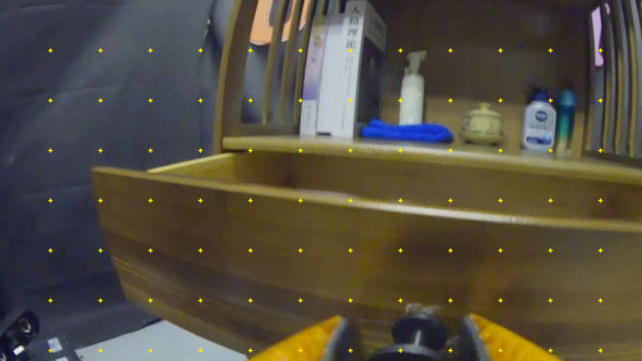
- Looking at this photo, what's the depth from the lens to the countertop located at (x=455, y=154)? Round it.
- 28 cm.
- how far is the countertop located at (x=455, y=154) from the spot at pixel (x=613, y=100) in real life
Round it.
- 38 cm
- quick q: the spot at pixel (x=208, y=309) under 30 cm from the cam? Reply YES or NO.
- YES
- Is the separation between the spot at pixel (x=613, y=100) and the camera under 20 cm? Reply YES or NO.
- NO
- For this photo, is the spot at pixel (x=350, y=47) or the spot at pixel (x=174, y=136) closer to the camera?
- The nearer one is the spot at pixel (x=350, y=47).
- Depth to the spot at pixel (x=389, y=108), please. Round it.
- 64 cm or so.
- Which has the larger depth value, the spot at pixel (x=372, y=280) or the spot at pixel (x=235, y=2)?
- The spot at pixel (x=235, y=2) is deeper.
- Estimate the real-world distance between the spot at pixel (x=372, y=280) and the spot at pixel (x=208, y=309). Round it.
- ~12 cm
